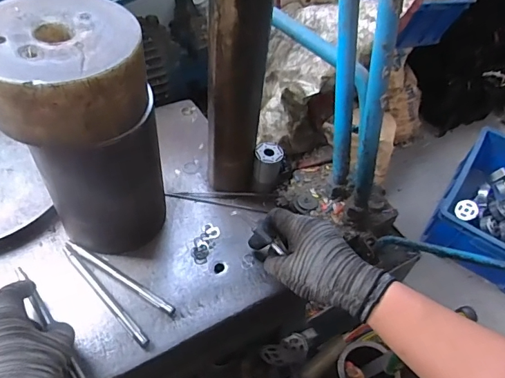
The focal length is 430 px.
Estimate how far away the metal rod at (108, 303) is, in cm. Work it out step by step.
Edge pixels: (64, 247), (147, 346)
Real size ≈ 15.0 cm
Size in pixels = sqrt((147 - 64)^2 + (346 - 247)^2) = 129 px
Distance from the camera = focal length * real size / size in pixels = 430 * 15.0 / 129 = 50.0 cm
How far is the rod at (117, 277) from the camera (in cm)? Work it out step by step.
Edge pixels: (67, 242), (175, 312)
Real size ≈ 15.2 cm
Size in pixels = sqrt((175 - 67)^2 + (312 - 242)^2) = 129 px
Distance from the camera = focal length * real size / size in pixels = 430 * 15.2 / 129 = 50.7 cm
